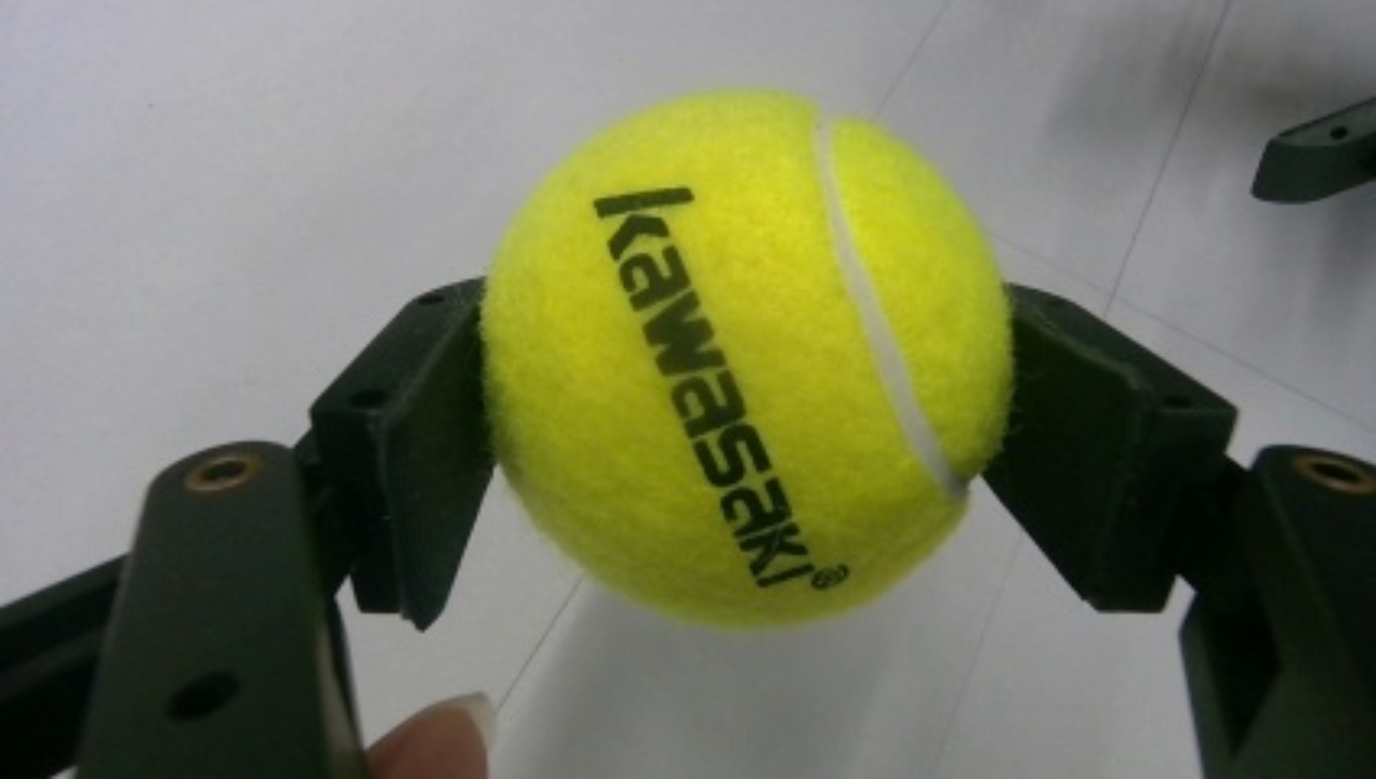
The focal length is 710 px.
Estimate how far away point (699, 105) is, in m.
0.09
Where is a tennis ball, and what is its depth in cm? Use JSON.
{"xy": [748, 374], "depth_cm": 7.7}
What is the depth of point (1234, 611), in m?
0.07
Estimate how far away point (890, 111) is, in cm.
24.0
